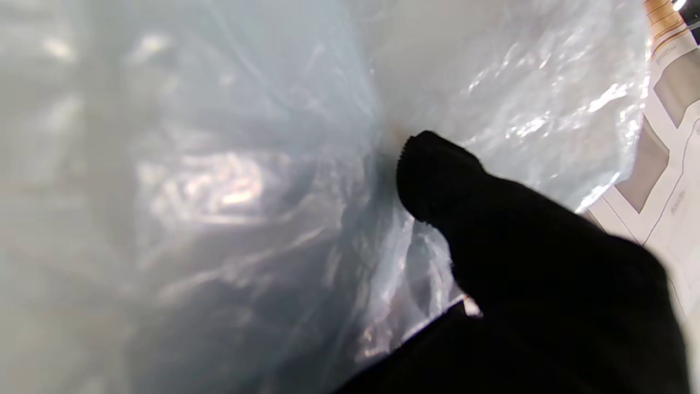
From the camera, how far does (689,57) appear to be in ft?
2.36

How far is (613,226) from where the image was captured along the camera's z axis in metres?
0.56

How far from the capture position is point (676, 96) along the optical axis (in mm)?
710

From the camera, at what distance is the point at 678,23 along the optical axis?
707 millimetres

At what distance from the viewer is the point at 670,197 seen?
0.62m

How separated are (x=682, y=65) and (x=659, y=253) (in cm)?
50.3

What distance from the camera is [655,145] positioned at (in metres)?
0.65

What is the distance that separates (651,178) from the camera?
62.0cm

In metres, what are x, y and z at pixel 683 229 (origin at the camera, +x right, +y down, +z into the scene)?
(0.708, 0.069, 0.618)

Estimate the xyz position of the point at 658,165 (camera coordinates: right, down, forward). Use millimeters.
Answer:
(669, -67, 636)

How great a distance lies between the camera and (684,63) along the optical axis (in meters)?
0.72

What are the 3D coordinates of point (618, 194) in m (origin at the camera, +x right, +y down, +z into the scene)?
(0.530, -0.003, 0.583)

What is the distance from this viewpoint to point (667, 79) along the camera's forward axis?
71.0 centimetres
